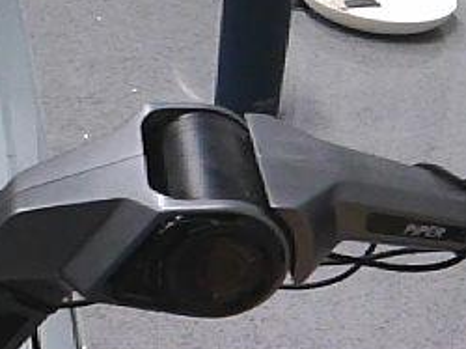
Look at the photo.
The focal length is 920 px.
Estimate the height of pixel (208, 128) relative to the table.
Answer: Its height is 27.1 centimetres.
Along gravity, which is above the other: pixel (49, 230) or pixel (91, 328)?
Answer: It's pixel (49, 230).
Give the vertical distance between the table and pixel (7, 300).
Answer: Its height is 18.6 centimetres.
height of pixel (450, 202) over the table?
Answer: It's 23.6 centimetres up.
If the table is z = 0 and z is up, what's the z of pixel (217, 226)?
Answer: Its height is 25.9 centimetres.
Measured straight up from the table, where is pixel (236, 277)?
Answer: It's 23.4 centimetres up.
